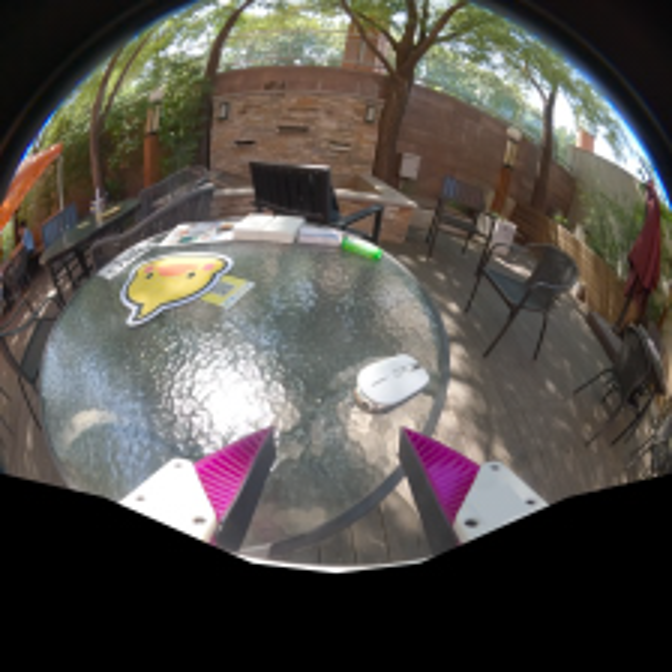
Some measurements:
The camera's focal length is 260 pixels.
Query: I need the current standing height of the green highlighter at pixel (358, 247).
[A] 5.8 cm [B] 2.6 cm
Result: B
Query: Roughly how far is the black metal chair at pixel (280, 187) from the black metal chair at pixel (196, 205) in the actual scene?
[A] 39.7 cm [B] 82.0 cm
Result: A
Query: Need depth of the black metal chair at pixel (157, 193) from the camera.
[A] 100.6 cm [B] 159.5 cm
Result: B
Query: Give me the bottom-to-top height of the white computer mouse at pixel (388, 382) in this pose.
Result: 1.9 cm
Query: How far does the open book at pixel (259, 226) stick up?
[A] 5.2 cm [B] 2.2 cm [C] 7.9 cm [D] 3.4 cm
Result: D
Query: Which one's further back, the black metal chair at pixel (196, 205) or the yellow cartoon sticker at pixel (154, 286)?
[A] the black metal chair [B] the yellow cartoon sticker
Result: A
